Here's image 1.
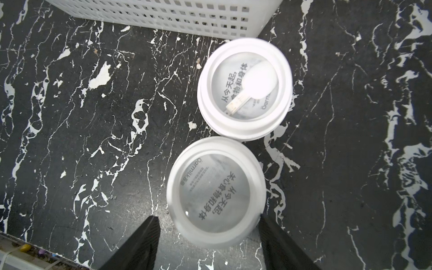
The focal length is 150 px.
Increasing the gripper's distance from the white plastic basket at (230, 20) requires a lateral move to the left.
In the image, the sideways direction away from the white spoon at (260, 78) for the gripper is left.
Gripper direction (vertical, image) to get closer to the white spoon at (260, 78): up.
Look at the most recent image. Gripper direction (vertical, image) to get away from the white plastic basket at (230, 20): down.
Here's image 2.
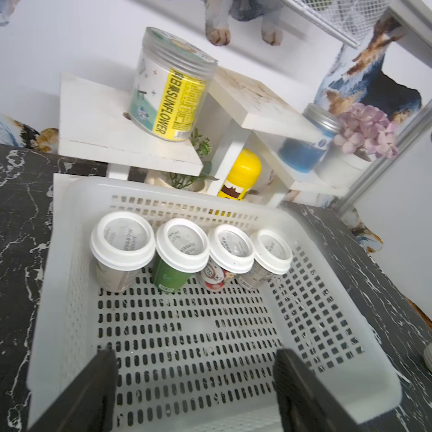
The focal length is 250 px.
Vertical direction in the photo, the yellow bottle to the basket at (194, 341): down.
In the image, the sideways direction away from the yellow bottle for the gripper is left.
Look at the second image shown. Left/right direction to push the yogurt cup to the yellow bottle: right.
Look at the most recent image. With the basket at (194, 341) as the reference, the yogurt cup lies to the left in the picture.
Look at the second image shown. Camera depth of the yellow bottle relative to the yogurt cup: farther.
